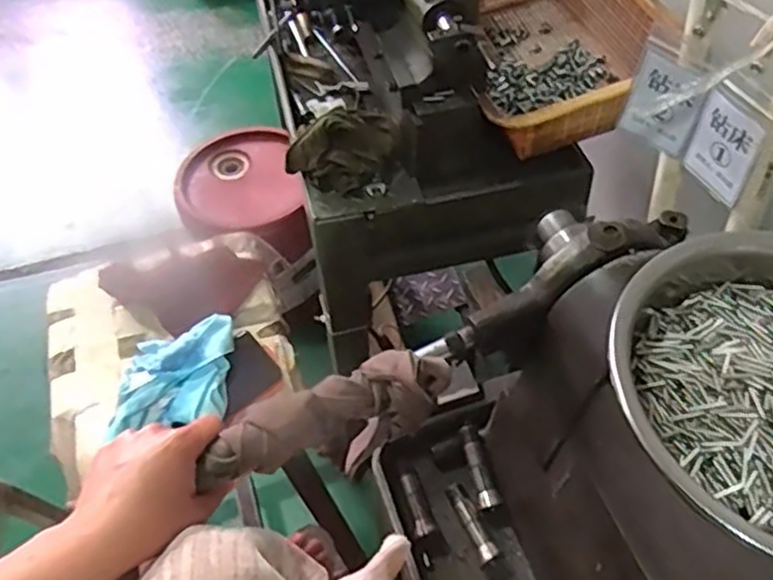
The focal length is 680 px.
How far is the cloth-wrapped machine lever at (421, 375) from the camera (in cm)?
45.8
